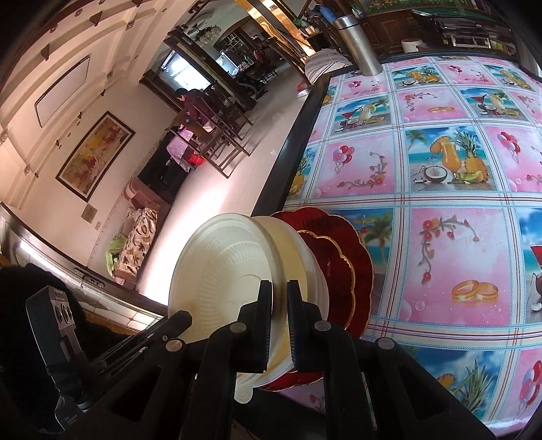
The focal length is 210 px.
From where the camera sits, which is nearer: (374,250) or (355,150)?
(374,250)

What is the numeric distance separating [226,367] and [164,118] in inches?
215.82

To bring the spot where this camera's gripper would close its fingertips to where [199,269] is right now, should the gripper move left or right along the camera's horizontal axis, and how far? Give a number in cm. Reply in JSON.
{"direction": "left", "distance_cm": 8.1}

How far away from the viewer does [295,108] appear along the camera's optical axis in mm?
2468

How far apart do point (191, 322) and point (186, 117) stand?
2278mm

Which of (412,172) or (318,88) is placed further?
(318,88)

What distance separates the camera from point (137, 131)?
3.47 meters

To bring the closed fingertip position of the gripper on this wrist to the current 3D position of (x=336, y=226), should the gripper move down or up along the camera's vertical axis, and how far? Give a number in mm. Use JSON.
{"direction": "up", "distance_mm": 43}

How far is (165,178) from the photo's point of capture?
3511mm

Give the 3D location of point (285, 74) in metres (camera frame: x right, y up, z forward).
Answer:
(0.209, 3.892, 4.029)

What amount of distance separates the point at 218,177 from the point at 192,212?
22.93 inches

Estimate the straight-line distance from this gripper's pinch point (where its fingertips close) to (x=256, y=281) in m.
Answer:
0.06

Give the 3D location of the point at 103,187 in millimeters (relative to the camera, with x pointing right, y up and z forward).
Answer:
(-3458, 905, 3035)

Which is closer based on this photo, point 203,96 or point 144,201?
point 203,96

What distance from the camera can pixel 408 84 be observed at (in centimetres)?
29.9

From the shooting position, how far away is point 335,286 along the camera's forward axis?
0.20m

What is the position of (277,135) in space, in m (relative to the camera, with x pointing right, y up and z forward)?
(0.017, 1.156, 2.289)

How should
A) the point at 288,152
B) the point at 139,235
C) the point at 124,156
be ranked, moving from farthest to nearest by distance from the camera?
the point at 124,156 → the point at 139,235 → the point at 288,152

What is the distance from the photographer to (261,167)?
210.3cm

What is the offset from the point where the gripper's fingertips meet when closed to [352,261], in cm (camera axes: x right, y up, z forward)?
(7.1, 1.0, 5.8)

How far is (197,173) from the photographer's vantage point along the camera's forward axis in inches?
134.29

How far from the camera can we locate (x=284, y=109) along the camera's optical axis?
2652mm

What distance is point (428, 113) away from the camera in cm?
23.7

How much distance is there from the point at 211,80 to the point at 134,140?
2.10 metres

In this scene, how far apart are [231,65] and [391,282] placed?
6.54 meters

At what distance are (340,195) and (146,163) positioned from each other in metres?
4.49

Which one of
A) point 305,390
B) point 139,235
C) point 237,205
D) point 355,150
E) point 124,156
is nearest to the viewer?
point 305,390
